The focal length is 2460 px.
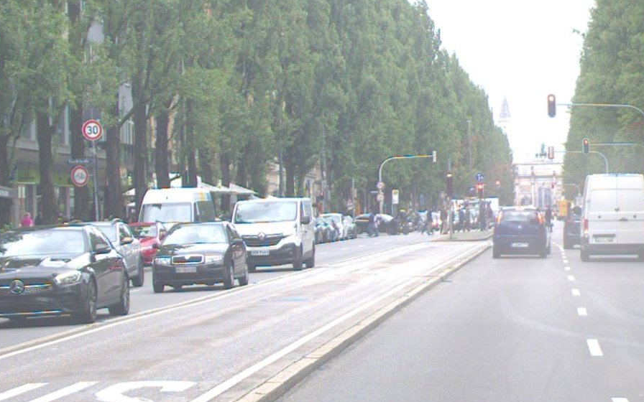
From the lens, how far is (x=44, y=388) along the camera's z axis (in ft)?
66.0

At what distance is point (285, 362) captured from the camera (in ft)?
74.8

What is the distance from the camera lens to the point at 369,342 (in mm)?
27456

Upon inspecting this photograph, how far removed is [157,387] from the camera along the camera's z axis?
2002 centimetres

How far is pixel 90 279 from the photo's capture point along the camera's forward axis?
35.2m

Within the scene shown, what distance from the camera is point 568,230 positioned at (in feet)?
247

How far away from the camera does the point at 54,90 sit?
258 feet

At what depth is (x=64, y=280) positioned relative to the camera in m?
35.3

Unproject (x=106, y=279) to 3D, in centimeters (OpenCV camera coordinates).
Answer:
(-311, 112, 3555)

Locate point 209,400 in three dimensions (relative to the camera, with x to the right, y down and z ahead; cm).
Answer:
(-83, 146, 1812)

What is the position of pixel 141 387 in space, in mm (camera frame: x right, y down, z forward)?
(-1455, 1489, 19864)

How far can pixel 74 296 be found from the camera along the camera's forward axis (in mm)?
35178
